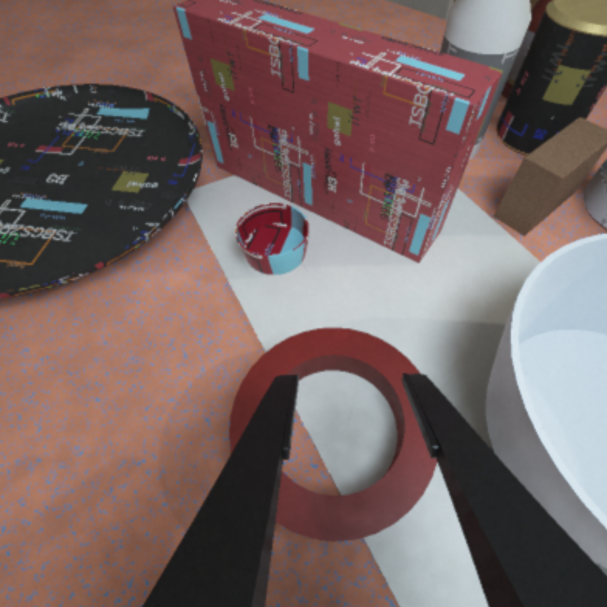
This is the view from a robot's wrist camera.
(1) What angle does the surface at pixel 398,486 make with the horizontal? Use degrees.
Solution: 0 deg
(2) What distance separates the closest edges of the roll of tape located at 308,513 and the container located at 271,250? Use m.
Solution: 0.063 meters
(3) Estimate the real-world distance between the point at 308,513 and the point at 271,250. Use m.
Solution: 0.186 meters
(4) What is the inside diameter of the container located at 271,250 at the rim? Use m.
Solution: 0.052 meters
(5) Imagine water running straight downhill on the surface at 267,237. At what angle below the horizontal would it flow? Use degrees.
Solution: 0 deg
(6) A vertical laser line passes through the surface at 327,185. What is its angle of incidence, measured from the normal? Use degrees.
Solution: 90 deg
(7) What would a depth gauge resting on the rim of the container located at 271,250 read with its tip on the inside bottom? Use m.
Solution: 0.019 meters
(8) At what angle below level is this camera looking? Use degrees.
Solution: 56 deg
